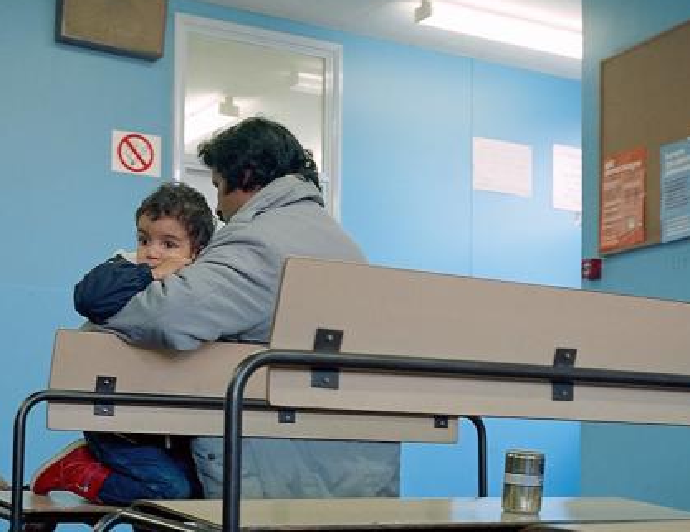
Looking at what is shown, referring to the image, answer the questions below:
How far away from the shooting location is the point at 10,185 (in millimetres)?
5439

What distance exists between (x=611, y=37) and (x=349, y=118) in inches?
57.9

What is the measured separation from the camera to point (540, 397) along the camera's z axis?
1686 millimetres

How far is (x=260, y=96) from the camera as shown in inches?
247

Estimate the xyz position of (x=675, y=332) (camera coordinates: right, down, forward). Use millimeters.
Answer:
(473, 96, 1719)

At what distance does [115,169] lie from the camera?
5.71m

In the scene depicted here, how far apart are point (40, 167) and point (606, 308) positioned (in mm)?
4269

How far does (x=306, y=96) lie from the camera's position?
6.35m

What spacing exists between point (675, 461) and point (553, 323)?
3.51m

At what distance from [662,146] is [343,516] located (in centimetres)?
376

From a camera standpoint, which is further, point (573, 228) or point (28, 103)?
point (573, 228)

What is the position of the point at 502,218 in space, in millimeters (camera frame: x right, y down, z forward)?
(865, -254, 6687)

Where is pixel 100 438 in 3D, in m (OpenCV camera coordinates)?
(-0.53, 0.37, 2.59)

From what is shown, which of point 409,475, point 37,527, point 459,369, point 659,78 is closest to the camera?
point 459,369

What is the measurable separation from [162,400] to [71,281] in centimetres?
336

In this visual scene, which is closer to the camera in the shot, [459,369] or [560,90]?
[459,369]

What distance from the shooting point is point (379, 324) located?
5.17ft

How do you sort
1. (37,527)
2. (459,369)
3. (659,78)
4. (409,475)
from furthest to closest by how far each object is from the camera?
1. (409,475)
2. (659,78)
3. (37,527)
4. (459,369)

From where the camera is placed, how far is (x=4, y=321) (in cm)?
532

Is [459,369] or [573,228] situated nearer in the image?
[459,369]

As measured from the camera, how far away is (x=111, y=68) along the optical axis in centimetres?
575

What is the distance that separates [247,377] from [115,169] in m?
4.32

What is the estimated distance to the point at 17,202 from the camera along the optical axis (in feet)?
17.9
